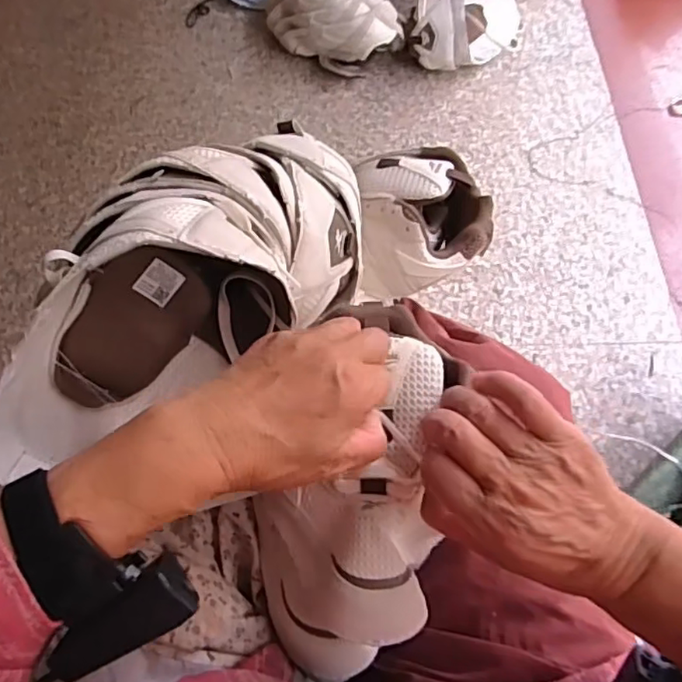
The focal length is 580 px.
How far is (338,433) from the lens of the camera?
0.289 m

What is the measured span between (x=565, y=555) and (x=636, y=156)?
0.953 metres

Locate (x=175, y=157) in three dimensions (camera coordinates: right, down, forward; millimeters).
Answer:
(-114, -124, 383)

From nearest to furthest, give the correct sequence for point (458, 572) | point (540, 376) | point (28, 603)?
point (28, 603), point (458, 572), point (540, 376)

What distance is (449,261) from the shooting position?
19.94 inches

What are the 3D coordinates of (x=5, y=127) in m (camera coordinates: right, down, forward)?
(-0.654, -0.414, 1.049)

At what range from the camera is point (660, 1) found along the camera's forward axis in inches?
49.02

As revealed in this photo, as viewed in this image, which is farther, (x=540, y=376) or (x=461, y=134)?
(x=461, y=134)

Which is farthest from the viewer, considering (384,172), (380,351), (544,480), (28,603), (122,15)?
(122,15)

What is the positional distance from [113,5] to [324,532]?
1290mm

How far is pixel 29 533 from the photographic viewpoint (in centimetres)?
22.5

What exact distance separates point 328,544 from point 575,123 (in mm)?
975

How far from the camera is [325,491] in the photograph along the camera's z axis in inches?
14.25

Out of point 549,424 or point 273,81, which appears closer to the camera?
point 549,424

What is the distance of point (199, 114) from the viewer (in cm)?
108.3

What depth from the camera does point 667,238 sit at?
0.997 metres

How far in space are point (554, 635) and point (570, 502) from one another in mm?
124

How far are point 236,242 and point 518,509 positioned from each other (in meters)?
0.208

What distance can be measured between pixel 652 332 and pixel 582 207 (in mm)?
229

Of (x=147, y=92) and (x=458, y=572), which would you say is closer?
(x=458, y=572)

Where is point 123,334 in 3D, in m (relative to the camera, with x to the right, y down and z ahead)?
(-0.140, -0.004, 0.353)

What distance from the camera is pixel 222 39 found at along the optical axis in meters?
1.165

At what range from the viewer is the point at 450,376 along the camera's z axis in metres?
0.382
